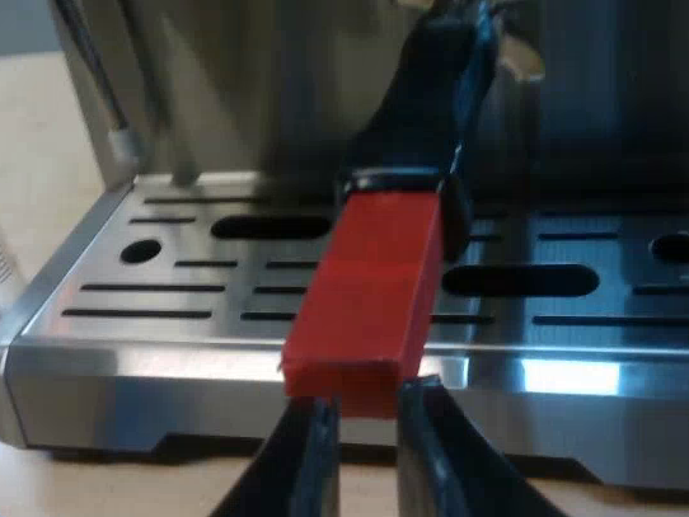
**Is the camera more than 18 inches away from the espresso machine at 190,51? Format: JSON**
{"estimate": false}

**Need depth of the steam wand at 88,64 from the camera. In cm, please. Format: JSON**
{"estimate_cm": 35.2}

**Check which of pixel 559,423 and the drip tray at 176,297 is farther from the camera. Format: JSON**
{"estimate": "drip tray at 176,297"}

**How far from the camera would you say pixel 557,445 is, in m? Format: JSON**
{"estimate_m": 0.259}

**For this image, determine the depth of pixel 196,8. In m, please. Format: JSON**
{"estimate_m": 0.338}

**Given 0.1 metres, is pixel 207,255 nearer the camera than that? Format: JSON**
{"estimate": false}

